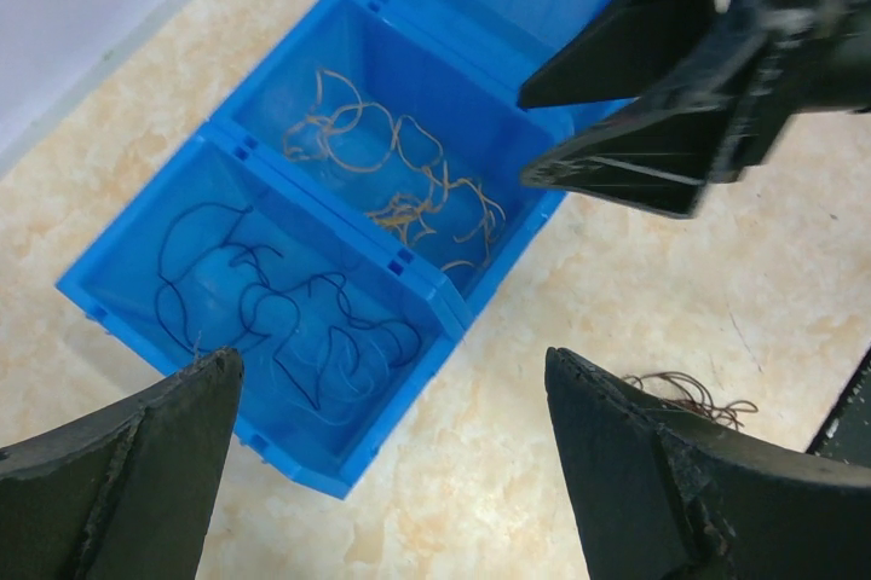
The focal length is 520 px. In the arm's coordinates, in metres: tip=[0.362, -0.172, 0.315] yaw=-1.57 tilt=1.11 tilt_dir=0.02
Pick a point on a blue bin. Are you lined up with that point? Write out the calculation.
Blue bin: pixel (252, 260)
Where the gripper would land if lowered straight down: (398, 395)
Offset right in the image ~ -0.129 m
Offset up in the image ~ 0.117 m
Image right, in the arm's axes = (cos(yaw), sin(yaw)) = (cos(-1.57), sin(-1.57)) = (0.001, -1.000)
Image up, in the arm's axes = (-sin(yaw), cos(yaw)) = (1.000, 0.001)
Move = offset right * image right + offset up * image up = -0.129 * (0.001, -1.000) + 0.117 * (1.000, 0.001) = (0.117, 0.129) m
Goal = tip + move = (0.362, -0.172) + (0.117, 0.129) = (0.479, -0.043) m
Distance to move = sqrt(0.117**2 + 0.129**2) = 0.174 m
Lined up (within 0.02 m)? 0.174 >= 0.02, so no
